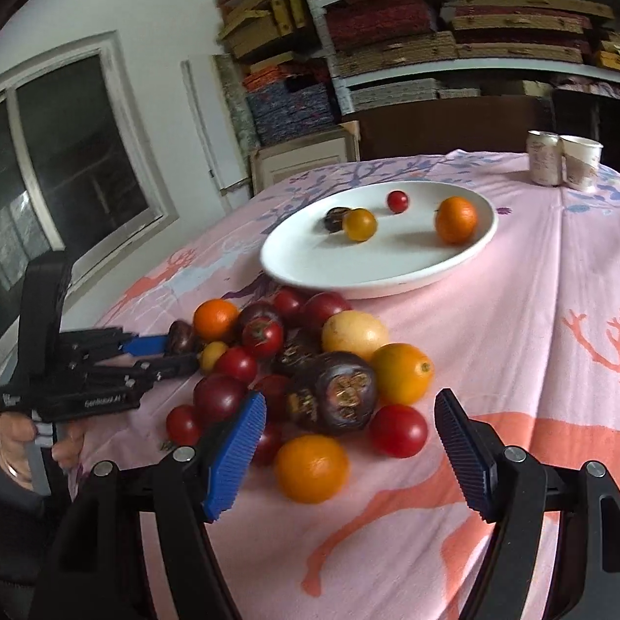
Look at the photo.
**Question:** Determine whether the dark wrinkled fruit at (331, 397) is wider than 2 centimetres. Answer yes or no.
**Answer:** yes

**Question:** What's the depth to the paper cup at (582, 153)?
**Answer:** 31.1 centimetres

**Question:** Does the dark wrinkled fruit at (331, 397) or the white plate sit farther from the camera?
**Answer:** the white plate

